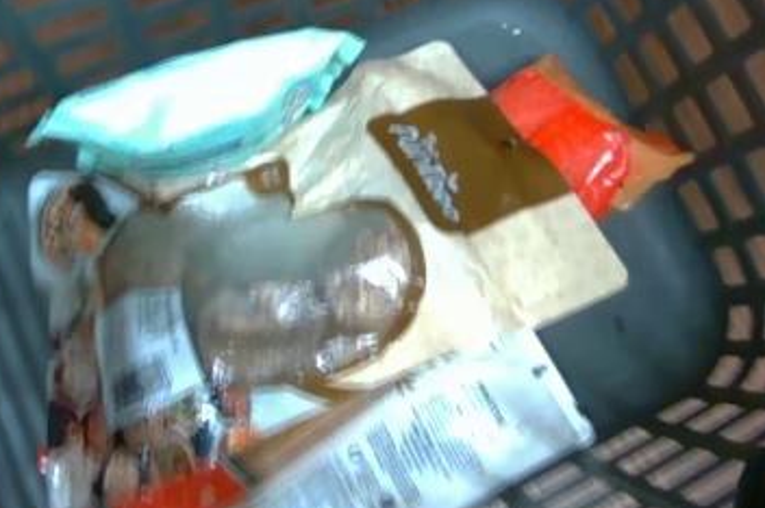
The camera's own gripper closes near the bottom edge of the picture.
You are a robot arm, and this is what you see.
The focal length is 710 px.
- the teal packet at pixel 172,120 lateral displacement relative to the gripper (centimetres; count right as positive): -7.0
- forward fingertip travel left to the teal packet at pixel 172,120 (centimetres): 19.8
